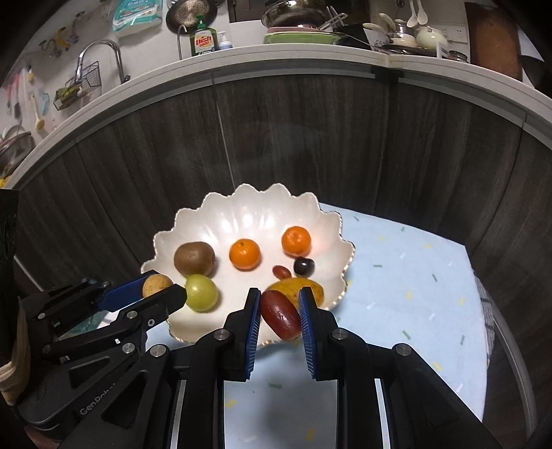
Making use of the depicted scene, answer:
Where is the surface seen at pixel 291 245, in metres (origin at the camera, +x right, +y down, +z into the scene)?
(0.018, 0.010, 0.310)

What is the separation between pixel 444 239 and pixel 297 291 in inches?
12.50

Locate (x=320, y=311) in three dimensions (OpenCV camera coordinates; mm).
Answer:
(20, 35, 96)

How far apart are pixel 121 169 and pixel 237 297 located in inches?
17.78

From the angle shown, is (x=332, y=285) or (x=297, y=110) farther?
(x=297, y=110)

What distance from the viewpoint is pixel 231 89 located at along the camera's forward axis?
1.217 feet

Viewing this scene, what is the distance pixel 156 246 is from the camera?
0.286m

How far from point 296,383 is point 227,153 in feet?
1.571

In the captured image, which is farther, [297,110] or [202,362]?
[297,110]

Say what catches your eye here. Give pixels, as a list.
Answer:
- green soap bottle (204, 40)

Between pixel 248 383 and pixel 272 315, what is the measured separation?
159mm

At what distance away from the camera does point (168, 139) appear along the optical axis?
0.409m

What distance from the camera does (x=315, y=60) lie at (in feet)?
1.142

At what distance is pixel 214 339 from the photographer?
0.075 metres

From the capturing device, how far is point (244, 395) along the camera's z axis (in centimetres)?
19.2

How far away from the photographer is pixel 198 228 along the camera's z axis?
0.352m

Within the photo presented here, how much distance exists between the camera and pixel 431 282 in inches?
10.52

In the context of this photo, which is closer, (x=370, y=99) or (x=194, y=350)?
(x=194, y=350)
